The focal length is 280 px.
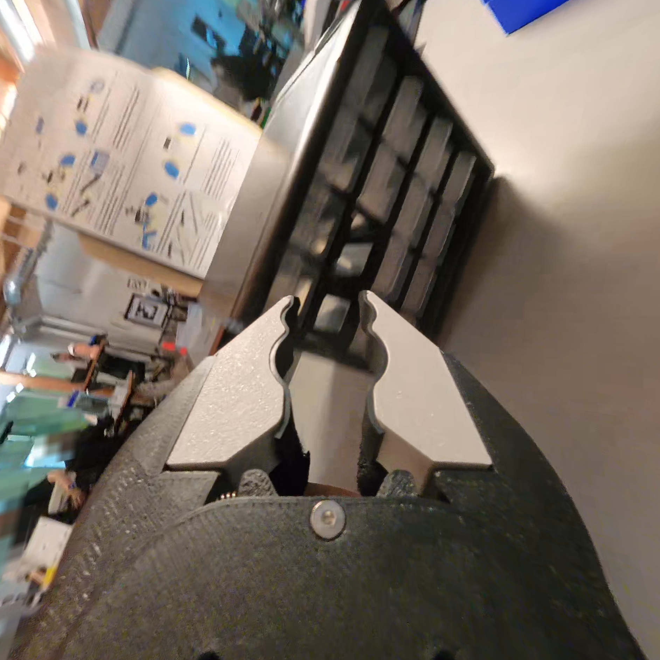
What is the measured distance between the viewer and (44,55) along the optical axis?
48.3cm

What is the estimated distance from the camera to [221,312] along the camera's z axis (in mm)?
216

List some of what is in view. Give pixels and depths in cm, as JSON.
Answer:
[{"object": "black cabinet", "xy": [311, 145], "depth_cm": 19.2}]

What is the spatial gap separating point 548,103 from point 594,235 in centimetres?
17.5

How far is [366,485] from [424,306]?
210 mm

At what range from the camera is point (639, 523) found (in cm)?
17.1

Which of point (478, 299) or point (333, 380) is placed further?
point (333, 380)

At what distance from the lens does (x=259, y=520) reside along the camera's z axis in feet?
0.17

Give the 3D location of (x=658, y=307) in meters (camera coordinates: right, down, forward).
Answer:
(0.221, -0.015, 0.192)

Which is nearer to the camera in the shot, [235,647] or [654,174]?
[235,647]

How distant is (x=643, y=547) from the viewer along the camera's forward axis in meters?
0.17

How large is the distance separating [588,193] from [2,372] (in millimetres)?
7230

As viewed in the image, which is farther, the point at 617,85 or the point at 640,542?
the point at 617,85

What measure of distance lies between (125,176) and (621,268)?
25.75 inches

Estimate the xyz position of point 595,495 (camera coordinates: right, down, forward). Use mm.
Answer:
(175, 109, 188)

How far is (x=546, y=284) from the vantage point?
9.73 inches

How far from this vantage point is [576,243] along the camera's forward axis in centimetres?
23.9

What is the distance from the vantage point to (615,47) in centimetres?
26.3
